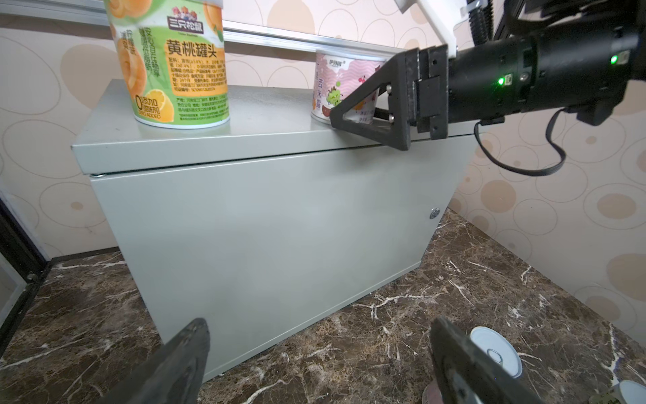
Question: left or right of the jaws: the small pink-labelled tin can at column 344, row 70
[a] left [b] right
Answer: [b]

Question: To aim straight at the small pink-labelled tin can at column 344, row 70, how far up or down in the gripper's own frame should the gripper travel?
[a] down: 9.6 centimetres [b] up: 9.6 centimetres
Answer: [b]

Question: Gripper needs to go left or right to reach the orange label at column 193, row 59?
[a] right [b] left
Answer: [b]

